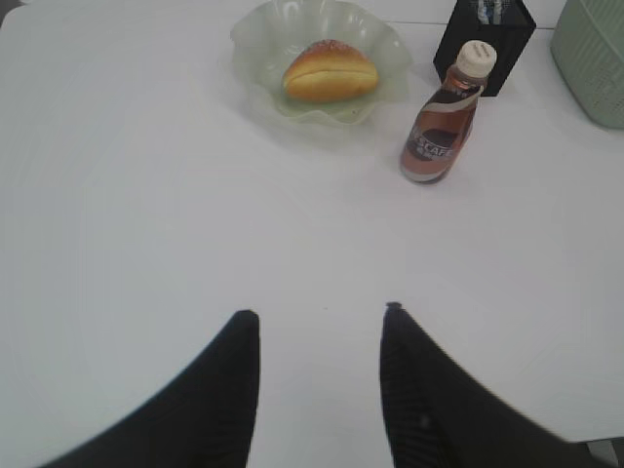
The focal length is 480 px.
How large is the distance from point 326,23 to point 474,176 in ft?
0.895

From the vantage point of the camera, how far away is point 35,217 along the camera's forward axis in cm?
46.2

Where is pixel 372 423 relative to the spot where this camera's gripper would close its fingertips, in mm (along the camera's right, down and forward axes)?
(47, 136, 273)

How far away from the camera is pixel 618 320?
477mm

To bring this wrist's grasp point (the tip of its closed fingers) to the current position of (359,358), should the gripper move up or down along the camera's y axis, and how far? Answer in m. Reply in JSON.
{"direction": "down", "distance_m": 0.092}

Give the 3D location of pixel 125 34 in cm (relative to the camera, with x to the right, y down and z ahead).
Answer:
(-23.8, -23.3, 61.5)

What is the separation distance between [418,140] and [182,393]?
44.5 cm

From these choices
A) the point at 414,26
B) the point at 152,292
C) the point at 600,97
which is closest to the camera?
the point at 152,292

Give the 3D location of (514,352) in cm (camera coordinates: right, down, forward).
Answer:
(18.5, 12.3, 44.4)

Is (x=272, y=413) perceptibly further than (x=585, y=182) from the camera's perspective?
No

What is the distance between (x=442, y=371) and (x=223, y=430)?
0.130 feet

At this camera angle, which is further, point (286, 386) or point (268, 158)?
point (268, 158)

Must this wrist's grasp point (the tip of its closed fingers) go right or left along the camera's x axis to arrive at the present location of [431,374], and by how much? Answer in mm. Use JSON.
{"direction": "right", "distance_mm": 19}

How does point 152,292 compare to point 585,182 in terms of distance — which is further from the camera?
point 585,182

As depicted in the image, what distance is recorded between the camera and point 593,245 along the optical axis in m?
0.522

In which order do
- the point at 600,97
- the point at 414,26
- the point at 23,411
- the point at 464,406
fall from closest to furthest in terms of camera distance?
1. the point at 464,406
2. the point at 23,411
3. the point at 600,97
4. the point at 414,26

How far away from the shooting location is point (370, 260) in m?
0.478

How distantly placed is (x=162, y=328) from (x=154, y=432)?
14.59 inches

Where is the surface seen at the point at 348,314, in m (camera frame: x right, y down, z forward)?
(0.033, 0.089, 0.444)

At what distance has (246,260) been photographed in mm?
462

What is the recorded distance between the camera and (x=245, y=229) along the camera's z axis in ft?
1.576

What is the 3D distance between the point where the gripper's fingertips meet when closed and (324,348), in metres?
0.314

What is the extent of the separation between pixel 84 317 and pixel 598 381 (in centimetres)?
46.0

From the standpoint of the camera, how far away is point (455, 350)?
0.438m

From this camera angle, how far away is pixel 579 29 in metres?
0.609

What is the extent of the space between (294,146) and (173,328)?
0.241 meters

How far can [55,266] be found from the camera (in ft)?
1.435
